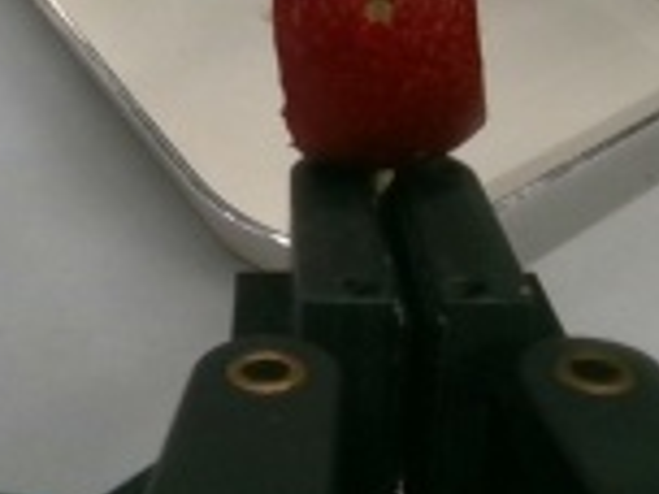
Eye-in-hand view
Query: Which of point (80,435) and point (179,88) is at the greater distance from the camera?
Result: point (179,88)
Query: Which lies at a shorter distance from the camera: point (544,192) or point (643,201)?
Result: point (544,192)
Query: What is the depth value of point (49,175) in mm?
Result: ~165 mm
